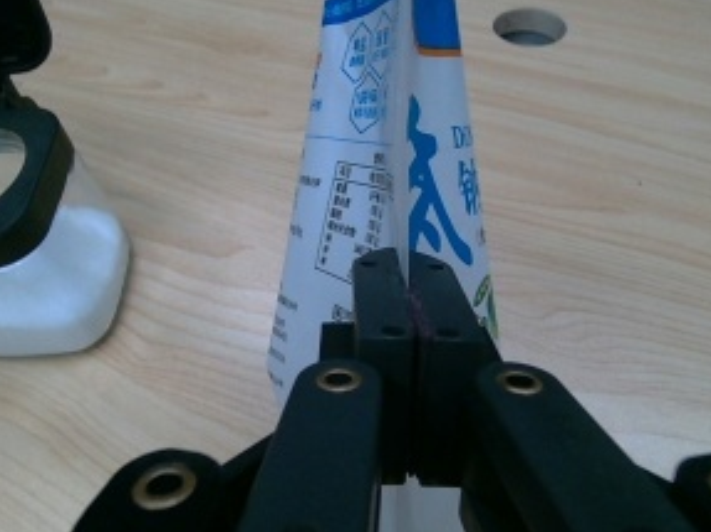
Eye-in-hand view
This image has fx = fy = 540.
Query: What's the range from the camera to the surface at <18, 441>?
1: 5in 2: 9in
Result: 2
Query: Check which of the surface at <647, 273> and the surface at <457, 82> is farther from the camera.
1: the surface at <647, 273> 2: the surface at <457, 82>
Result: 1
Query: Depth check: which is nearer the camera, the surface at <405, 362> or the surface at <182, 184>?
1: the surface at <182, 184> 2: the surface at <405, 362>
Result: 2
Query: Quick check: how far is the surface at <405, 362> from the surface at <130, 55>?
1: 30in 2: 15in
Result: 2
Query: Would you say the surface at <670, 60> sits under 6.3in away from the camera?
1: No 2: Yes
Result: 1
